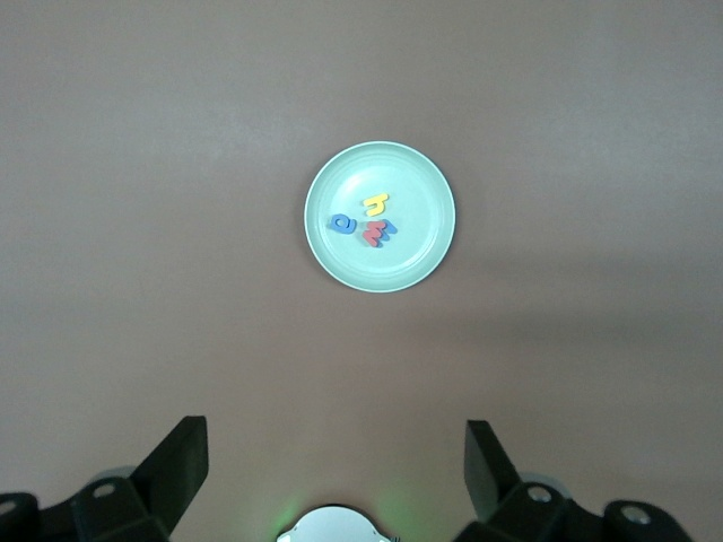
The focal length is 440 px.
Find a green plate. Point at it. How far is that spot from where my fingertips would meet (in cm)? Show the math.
Where the fingertips would meet: at (337, 441), depth: about 16.4 cm
Green plate: at (410, 225), depth: about 60.1 cm
Ahead = object depth - fingertip depth = 60.1 - 16.4 = 43.7 cm
Right of the fingertips: about 7.3 cm
Down from the fingertips: about -13.2 cm
Total distance = sqrt(ahead^2 + right^2 + down^2) = sqrt(43.7^2 + 7.3^2 + (-13.2)^2) = 46.2 cm
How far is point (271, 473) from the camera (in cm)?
68.8
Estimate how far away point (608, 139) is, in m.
0.577
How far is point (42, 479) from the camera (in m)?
0.699
